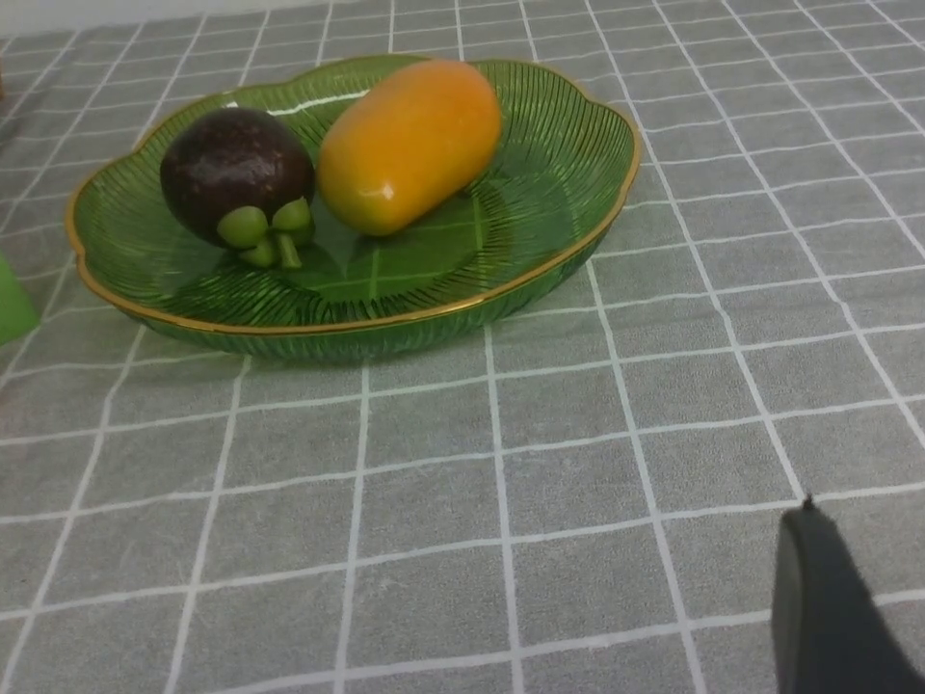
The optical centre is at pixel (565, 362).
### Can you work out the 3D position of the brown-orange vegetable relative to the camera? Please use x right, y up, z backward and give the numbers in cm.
(-7.0, 9.5, -38.6)

